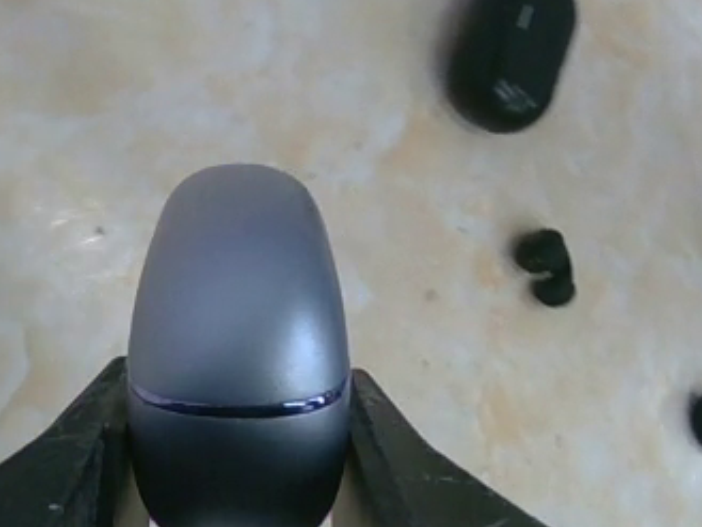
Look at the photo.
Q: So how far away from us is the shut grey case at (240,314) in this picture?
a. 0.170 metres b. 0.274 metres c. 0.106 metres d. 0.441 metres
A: c. 0.106 metres
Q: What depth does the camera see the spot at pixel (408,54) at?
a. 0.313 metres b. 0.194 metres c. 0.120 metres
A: a. 0.313 metres
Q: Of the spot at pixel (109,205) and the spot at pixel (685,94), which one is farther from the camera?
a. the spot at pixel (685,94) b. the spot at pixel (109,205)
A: a. the spot at pixel (685,94)
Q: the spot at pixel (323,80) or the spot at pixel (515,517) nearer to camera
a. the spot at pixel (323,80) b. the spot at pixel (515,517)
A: b. the spot at pixel (515,517)
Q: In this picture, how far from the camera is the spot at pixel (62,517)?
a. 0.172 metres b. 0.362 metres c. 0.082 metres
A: c. 0.082 metres
